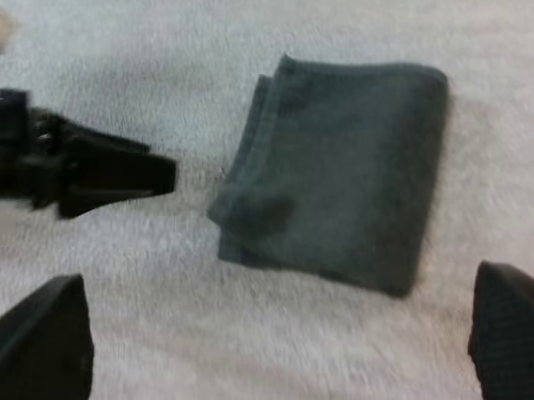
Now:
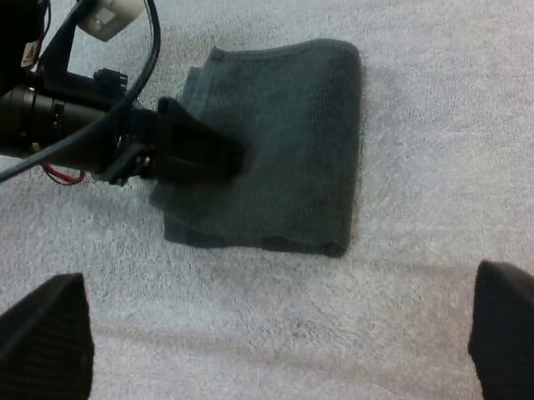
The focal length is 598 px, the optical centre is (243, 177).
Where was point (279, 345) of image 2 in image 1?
[334, 385]
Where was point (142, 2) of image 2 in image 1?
moved
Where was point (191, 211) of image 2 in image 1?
[251, 229]
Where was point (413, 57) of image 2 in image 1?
[508, 91]
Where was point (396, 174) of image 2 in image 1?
[479, 218]
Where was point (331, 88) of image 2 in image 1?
[414, 115]
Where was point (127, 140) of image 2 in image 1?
moved
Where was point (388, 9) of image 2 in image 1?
[485, 35]
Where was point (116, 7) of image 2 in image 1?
moved
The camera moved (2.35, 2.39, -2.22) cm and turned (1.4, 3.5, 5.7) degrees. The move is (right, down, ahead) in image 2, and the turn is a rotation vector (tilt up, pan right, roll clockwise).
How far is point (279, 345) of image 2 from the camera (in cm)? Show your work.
In image 1: (334, 385)
Lens distortion: small
Without the rotation = (334, 385) rotated by (-1.4, -3.5, -5.7) degrees = (318, 391)
Disparity in y = 391 - 345 = 46 px
Pixels from centre = 391 - 177 = 214 px
Depth = (focal length * move down - pixels from centre * move ahead) / disparity = (598 * 2.39 - 214 * (-2.22)) / 46 = (1429.22 - (-475.08)) / 46 = 1904.3 / 46 = 41.4 cm
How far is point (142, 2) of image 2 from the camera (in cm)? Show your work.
In image 1: it moved, so can't triangulate
Depth ≈ 36.3 cm
